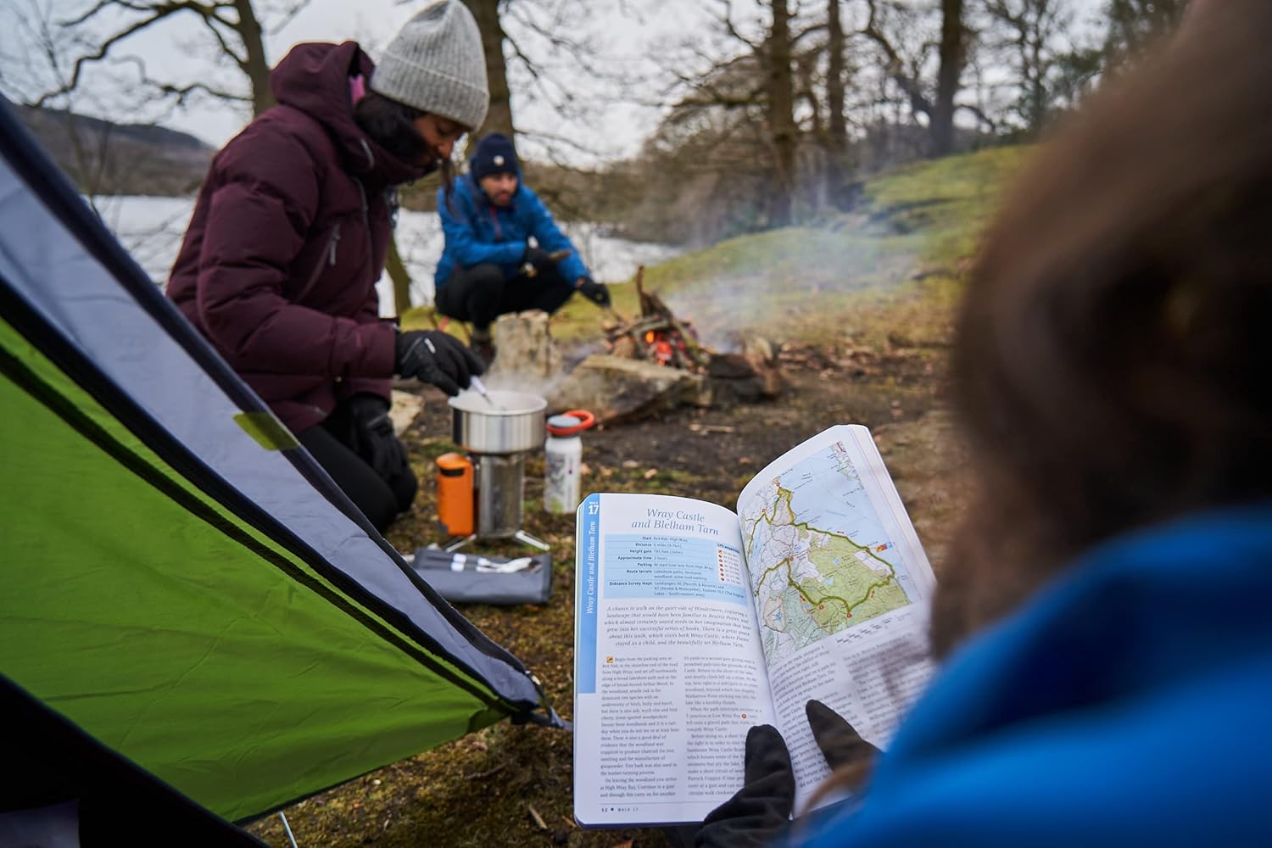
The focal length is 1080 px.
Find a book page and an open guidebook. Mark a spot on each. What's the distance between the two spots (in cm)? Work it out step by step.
Book page: pixel (837, 590), depth ≈ 69.3 cm
Open guidebook: pixel (742, 631), depth ≈ 72.7 cm
Offset across the image ≈ 6.6 cm
Depth offset = 72.7 - 69.3 = 3.4 cm
Distance = √(offset across the image² + depth offset²) = √(6.6² + 3.4²) = 7.4 cm
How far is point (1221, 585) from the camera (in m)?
0.425
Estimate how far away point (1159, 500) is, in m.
0.445
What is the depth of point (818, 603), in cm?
69.7
